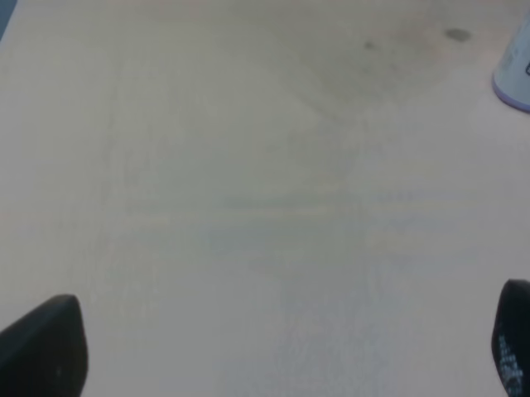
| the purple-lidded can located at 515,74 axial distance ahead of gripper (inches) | 13.3 |
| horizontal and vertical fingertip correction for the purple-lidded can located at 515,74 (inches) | 8.2 to the right, 0.2 up |
